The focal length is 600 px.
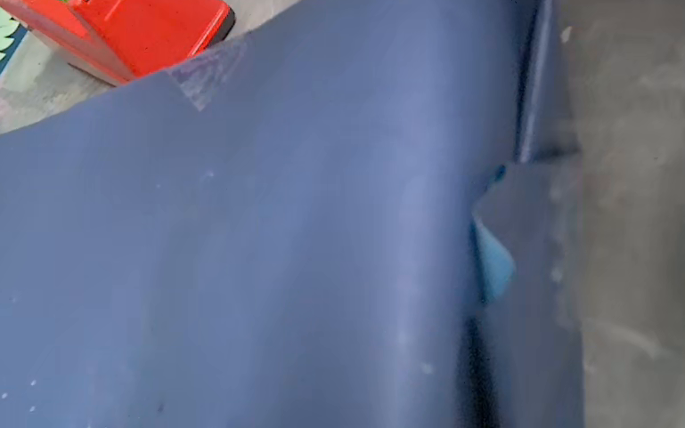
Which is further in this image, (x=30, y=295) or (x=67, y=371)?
(x=30, y=295)

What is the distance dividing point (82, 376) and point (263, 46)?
0.072 m

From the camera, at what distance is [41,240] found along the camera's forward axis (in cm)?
14.9

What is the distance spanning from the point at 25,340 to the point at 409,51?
4.08 inches

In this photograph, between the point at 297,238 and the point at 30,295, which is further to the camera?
the point at 30,295

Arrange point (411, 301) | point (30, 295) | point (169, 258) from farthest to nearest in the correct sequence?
point (30, 295)
point (169, 258)
point (411, 301)

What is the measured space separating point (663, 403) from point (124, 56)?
24.3cm

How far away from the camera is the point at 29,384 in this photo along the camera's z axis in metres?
0.125

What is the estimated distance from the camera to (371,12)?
106 mm

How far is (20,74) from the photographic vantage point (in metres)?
0.455

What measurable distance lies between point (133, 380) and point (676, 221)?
0.124m

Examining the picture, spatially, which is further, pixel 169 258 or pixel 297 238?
pixel 169 258

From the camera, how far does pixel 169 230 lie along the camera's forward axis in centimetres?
12.1

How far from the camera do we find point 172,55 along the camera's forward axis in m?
0.282

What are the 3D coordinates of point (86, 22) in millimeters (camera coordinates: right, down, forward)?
(-117, -82, 257)

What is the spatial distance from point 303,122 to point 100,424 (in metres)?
0.061

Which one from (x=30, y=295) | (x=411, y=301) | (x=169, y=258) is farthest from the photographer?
(x=30, y=295)

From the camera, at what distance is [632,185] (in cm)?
15.4

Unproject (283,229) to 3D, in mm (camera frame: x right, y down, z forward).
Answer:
(-10, 2, 97)

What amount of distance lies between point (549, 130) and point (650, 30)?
0.269 feet

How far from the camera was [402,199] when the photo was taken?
85 millimetres

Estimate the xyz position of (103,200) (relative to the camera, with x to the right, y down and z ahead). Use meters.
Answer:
(-0.059, -0.003, 0.142)

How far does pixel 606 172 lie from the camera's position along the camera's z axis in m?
0.159
